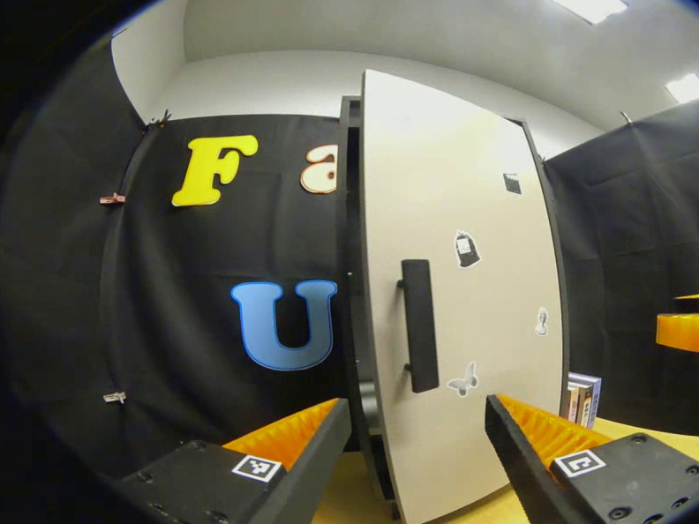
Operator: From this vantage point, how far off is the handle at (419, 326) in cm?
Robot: 17.4
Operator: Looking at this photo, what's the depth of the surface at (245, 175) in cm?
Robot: 87.7
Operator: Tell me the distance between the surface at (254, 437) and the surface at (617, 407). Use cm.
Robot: 121.4
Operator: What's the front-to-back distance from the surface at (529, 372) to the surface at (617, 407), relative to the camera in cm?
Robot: 26.2
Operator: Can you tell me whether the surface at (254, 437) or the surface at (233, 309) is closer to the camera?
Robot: surface at (254, 437)
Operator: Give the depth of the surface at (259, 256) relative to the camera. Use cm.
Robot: 82.9
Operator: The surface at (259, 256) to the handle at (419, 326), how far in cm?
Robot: 73.2
